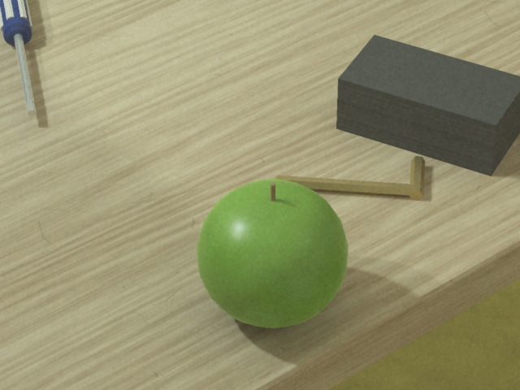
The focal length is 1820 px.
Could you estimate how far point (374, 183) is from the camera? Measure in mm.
1043

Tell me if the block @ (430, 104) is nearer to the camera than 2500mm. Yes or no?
Yes

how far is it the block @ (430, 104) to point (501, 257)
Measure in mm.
103

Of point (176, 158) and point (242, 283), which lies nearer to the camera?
point (242, 283)

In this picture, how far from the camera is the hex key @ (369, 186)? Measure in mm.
1041

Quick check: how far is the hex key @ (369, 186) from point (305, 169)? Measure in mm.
44

